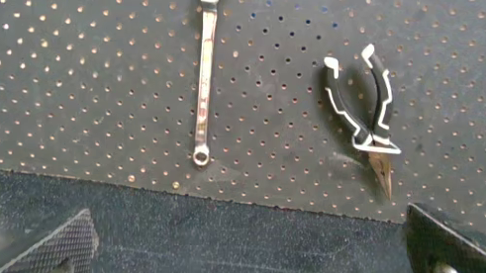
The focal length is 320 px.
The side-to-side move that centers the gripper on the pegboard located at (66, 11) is 19 centimetres to the left.
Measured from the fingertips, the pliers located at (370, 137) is 25 centimetres away.
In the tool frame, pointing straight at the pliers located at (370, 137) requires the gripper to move down.
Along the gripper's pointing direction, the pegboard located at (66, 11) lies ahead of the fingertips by 24 centimetres.
